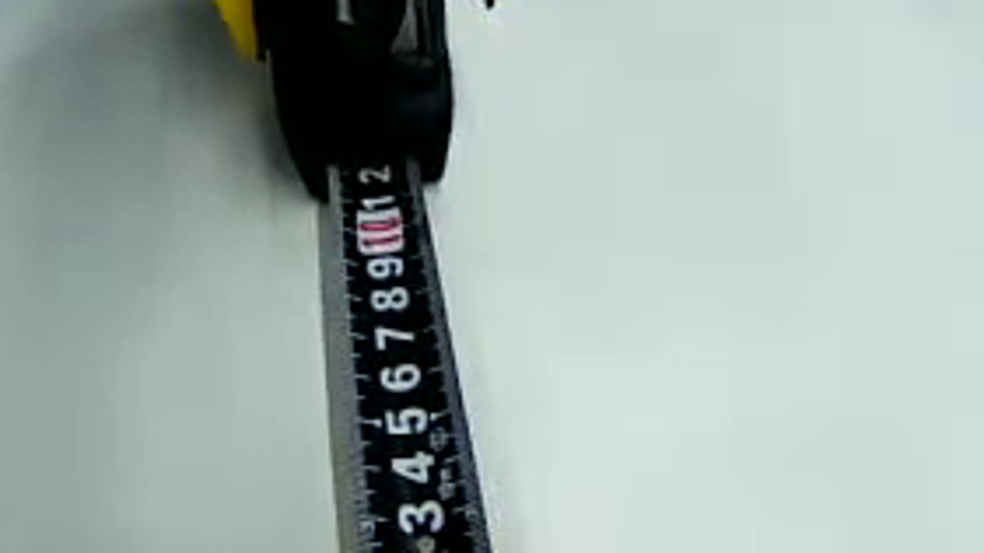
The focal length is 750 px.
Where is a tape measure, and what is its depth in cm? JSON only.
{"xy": [411, 498], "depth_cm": 13.3}
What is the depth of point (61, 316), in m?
0.175
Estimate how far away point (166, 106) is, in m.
0.228
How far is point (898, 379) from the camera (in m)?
0.149
